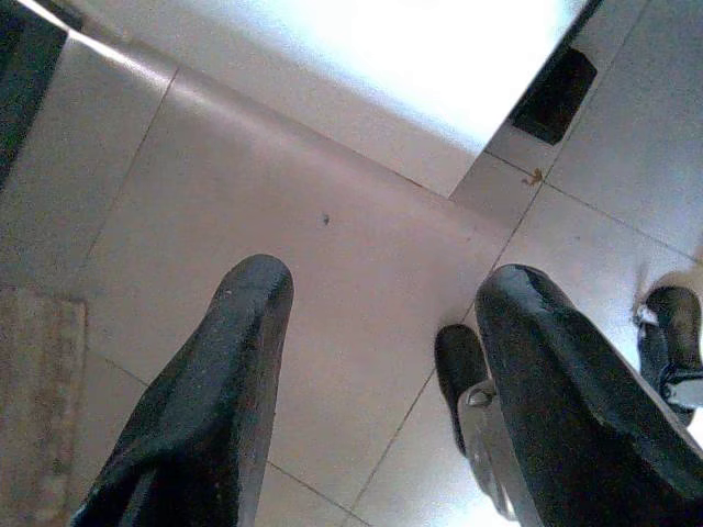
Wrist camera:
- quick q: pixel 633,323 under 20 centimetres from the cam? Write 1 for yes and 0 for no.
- 0
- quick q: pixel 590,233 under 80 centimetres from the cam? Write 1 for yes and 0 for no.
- 1
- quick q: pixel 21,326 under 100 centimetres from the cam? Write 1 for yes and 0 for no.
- 1
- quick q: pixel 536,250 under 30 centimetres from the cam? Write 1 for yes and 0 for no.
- 0
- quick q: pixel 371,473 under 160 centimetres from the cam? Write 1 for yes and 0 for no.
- 1
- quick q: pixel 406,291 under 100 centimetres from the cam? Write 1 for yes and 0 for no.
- 1
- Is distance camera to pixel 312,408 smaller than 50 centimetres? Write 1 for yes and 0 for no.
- 0
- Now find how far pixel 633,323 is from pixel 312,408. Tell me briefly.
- About 47.3 centimetres, straight-line.
